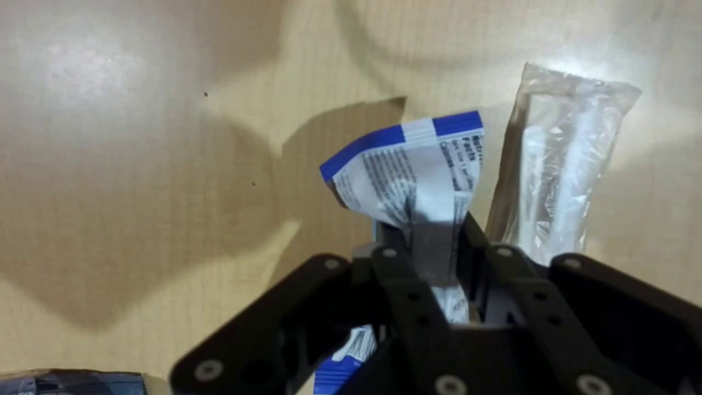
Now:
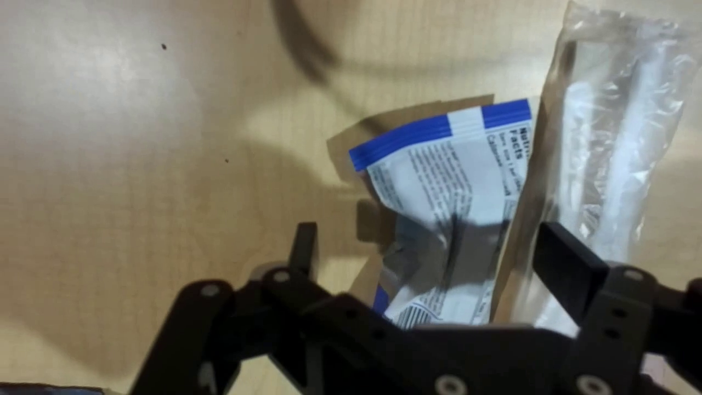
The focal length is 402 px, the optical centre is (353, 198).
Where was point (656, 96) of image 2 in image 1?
[590, 139]
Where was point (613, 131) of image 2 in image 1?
[559, 165]
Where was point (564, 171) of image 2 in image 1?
[522, 195]
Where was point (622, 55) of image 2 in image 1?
[564, 106]
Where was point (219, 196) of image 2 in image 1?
[246, 212]
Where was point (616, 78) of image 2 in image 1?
[560, 124]
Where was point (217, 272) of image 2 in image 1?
[242, 274]
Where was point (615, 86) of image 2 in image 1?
[560, 131]
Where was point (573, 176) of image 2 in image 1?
[529, 199]
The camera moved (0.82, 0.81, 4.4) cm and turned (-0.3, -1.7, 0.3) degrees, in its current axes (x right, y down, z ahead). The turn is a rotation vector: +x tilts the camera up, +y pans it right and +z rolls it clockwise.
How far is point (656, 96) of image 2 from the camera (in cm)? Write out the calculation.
Same point in image 1: (590, 139)
Lens distortion: small
Without the rotation = (590, 139) rotated by (0.3, 1.7, -0.3) degrees = (606, 134)
Shift in x = 606 - 656 = -50 px
Pixels from centre = 606 - 353 = 253 px
Depth = (focal length · move right - pixels from centre · move ahead) / shift = (402 · 0.82 - 253 · 4.4) / (-50) = (329.64 - 1113.2) / (-50) = -783.56 / (-50) = 15.7 cm
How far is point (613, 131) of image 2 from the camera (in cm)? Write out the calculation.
Same point in image 1: (559, 165)
Lens distortion: small
Without the rotation = (559, 165) rotated by (0.3, 1.7, -0.3) degrees = (574, 161)
Shift in x = 574 - 613 = -39 px
Pixels from centre = 574 - 353 = 221 px
Depth = (focal length · move right - pixels from centre · move ahead) / shift = (402 · 0.82 - 221 · 4.4) / (-39) = (329.64 - 972.4) / (-39) = -642.76 / (-39) = 16.5 cm
